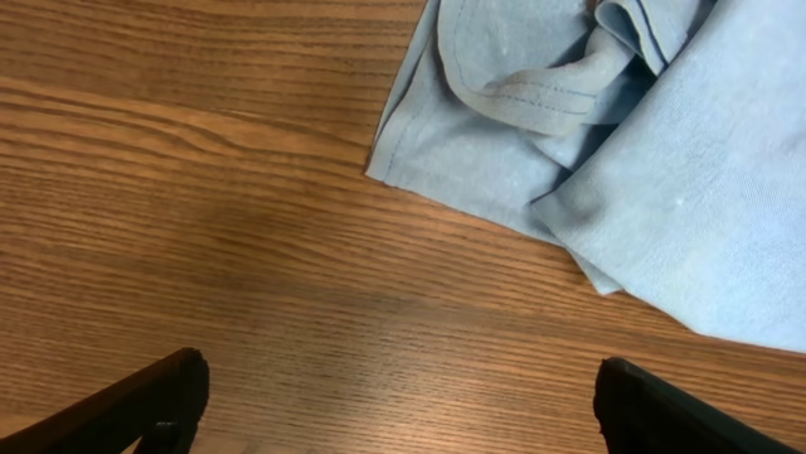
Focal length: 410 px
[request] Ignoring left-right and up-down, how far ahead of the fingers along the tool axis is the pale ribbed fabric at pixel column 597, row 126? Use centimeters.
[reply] 10
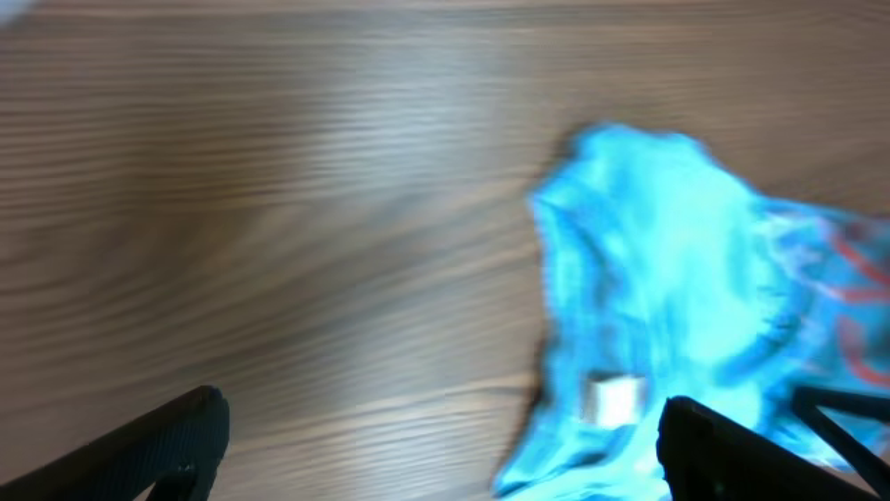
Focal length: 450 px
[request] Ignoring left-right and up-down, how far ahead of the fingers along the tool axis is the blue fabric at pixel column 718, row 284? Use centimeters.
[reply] 19
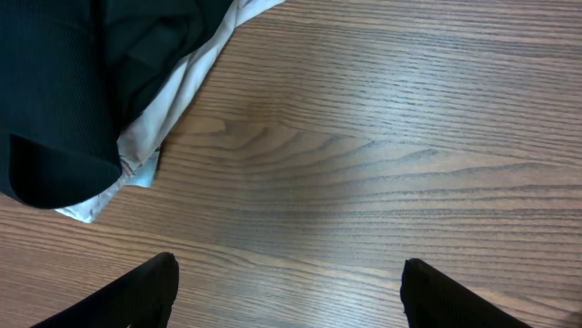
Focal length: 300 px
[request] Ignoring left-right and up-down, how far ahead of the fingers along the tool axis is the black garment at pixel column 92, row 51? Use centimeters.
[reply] 9
